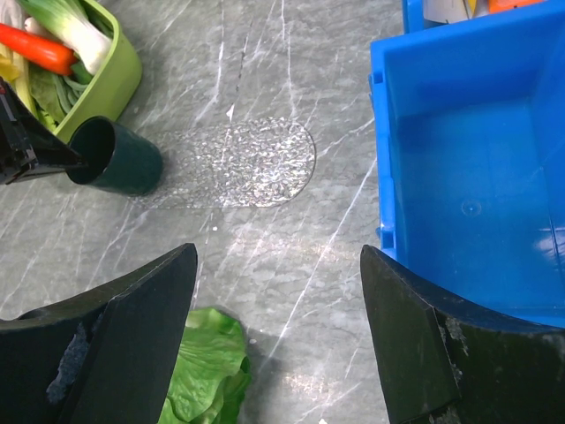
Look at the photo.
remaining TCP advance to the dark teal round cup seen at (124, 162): 22.8 cm
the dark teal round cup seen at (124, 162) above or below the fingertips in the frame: above
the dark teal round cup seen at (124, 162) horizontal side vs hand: left
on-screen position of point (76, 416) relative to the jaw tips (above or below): below
